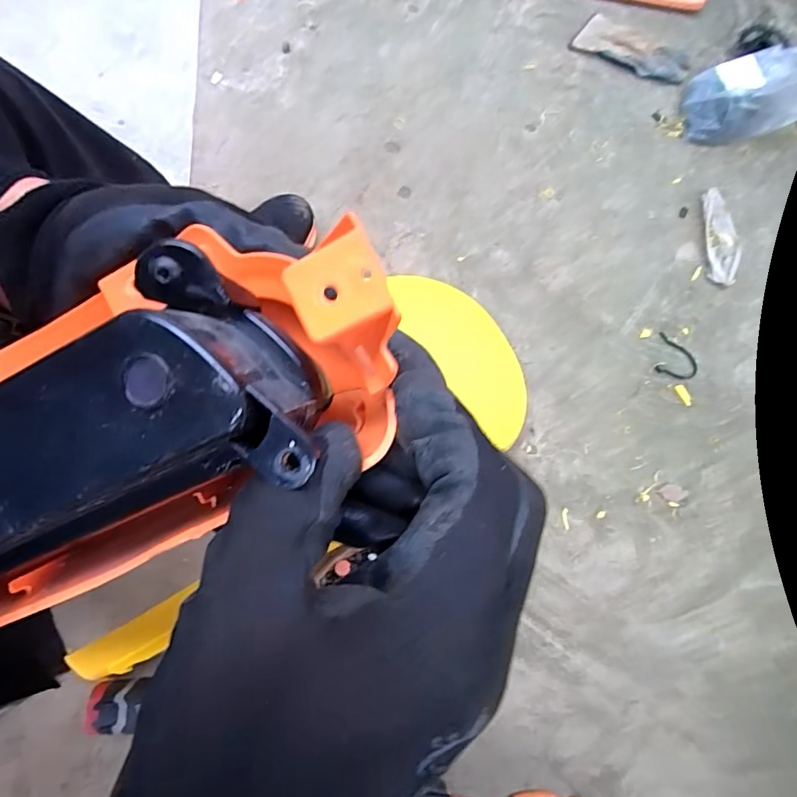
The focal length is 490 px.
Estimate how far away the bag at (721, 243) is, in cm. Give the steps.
Opposite edges: (717, 188), (724, 287)
Actual size ≈ 15.7 cm
Apparent size = √((724 − 717)² + (287 − 188)²) = 99 px
Depth = focal length × actual size ÷ apparent size = 490 × 15.7 ÷ 99 = 77.7 cm
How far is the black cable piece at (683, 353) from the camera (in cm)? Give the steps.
Opposite edges: (664, 332), (664, 375)
Actual size ≈ 6.3 cm
Apparent size = 375 − 332 = 43 px
Depth = focal length × actual size ÷ apparent size = 490 × 6.3 ÷ 43 = 71.8 cm
